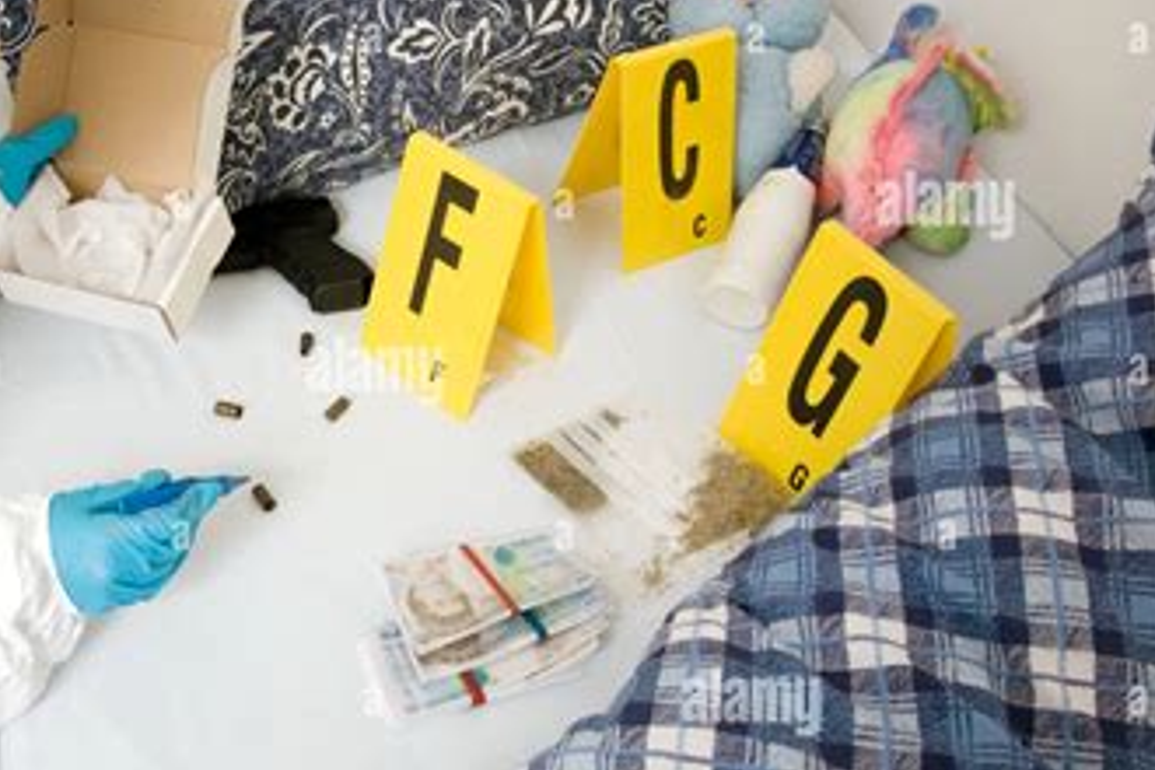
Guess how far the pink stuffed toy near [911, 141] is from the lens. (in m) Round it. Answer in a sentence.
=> The pink stuffed toy near [911, 141] has a depth from the camera of 1.5 metres.
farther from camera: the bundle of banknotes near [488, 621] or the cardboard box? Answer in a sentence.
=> Between the bundle of banknotes near [488, 621] and the cardboard box, the one lying at greater depth is the cardboard box.
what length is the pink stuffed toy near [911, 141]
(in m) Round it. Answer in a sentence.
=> The actual length of the pink stuffed toy near [911, 141] is close to 0.2 metres.
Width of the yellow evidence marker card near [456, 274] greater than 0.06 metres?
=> yes
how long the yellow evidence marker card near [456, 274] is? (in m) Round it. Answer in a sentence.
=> The length of the yellow evidence marker card near [456, 274] is about 0.2 metres.
